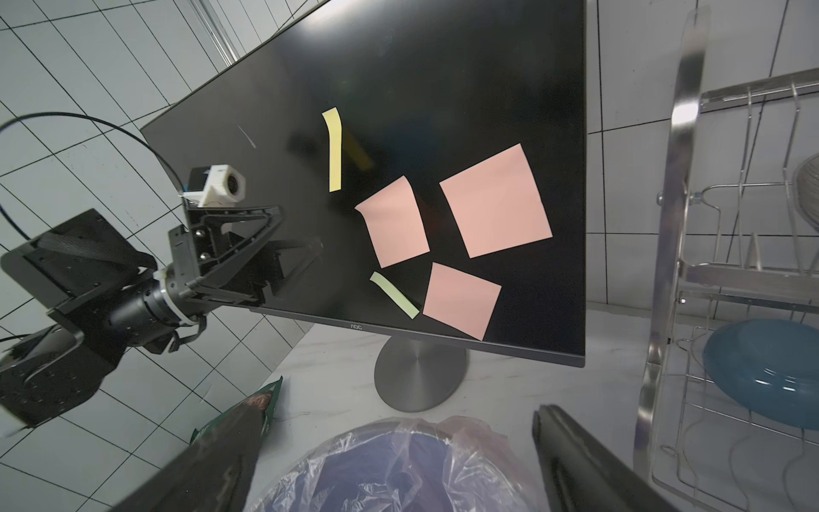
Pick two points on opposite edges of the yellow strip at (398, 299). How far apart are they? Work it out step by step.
Physical size ≈ 7.8 cm
Opposite edges: (372, 274), (416, 315)
Apparent size = √((416 - 372)² + (315 - 274)²) = 60 px
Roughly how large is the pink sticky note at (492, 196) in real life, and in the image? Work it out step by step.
Physical size ≈ 8.0 cm
Opposite edges: (479, 162), (513, 246)
Apparent size = √((513 - 479)² + (246 - 162)²) = 91 px
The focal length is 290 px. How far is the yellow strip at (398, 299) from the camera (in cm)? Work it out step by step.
Depth = focal length × physical size / apparent size = 290 × 7.8 / 60 = 37.7 cm
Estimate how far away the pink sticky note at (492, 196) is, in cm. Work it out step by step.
Depth = focal length × physical size / apparent size = 290 × 8.0 / 91 = 25.5 cm
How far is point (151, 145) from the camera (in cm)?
47.2
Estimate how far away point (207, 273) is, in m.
0.243
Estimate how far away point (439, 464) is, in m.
0.200
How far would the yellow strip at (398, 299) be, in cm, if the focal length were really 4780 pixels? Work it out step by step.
Depth = focal length × physical size / apparent size = 4780 × 7.8 / 60 = 621.4 cm
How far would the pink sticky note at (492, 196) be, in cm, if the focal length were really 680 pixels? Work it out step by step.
Depth = focal length × physical size / apparent size = 680 × 8.0 / 91 = 59.8 cm
